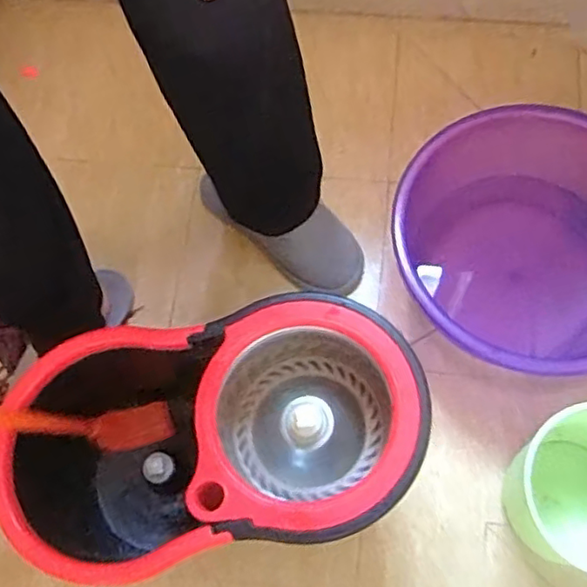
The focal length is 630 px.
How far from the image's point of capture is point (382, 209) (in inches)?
38.22

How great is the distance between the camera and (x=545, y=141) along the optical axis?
3.129ft

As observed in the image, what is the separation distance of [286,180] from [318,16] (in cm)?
42.4

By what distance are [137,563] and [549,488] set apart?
50.3cm

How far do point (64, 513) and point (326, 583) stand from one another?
1.108 ft

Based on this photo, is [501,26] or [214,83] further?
[501,26]

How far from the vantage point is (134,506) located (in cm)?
80.0

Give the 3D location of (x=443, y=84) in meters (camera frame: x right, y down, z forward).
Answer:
(0.250, -0.346, 1.064)

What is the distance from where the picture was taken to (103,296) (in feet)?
2.996

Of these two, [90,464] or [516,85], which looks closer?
[90,464]

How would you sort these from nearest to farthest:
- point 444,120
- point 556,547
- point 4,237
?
point 4,237
point 556,547
point 444,120

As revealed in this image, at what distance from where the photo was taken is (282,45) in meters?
0.708

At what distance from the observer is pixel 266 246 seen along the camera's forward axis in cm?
95.5

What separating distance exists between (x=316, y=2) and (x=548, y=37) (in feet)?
1.287

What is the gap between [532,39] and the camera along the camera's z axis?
1.074 m

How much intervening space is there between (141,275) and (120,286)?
34mm

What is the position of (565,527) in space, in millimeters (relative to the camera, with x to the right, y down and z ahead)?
(329, 283, 730)

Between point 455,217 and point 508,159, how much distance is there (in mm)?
126

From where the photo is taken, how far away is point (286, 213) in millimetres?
824

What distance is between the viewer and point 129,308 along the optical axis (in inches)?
36.11

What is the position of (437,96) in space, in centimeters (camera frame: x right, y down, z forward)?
(23.9, -32.5, 105.8)

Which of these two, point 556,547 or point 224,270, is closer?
point 556,547

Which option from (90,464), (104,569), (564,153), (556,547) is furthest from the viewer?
(564,153)
